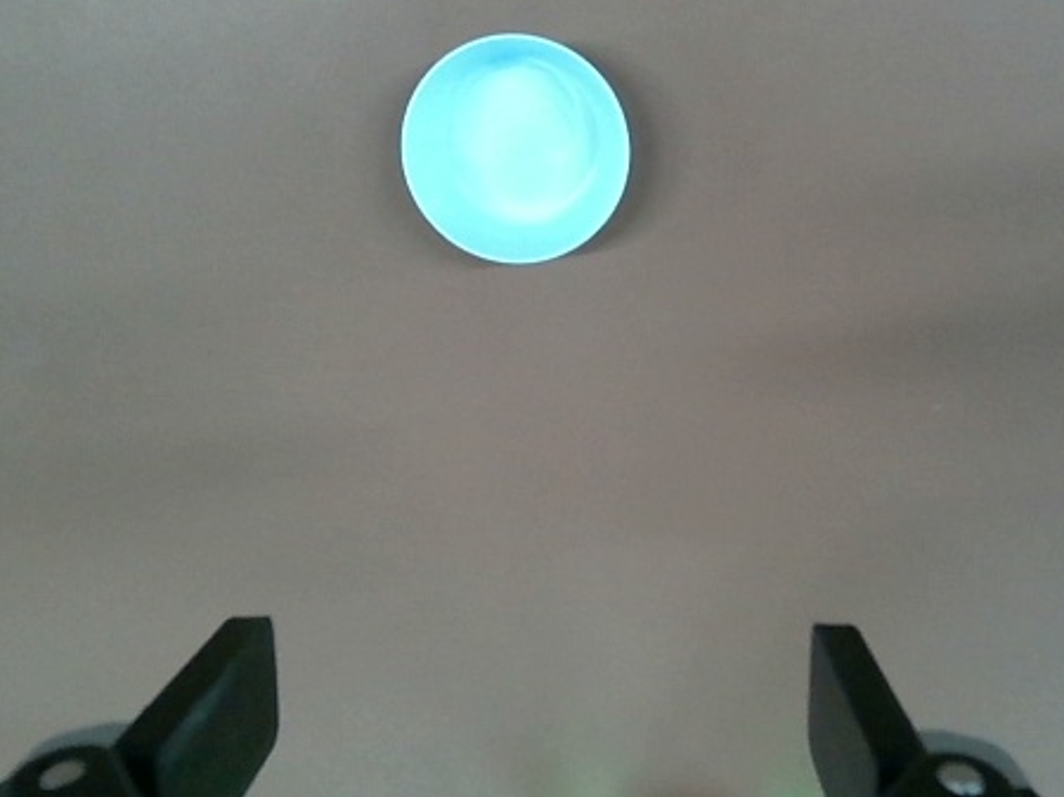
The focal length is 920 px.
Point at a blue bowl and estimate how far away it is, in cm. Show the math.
Pixel: (514, 140)
Edges: (515, 36), (515, 263)
Apparent span = 263 - 36 = 227 px
True span ≈ 12.1 cm
Depth = focal length · true span / apparent span = 920 · 12.1 / 227 = 49.0 cm
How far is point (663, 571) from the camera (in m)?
0.608
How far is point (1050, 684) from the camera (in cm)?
63.4
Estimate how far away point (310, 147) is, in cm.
52.4
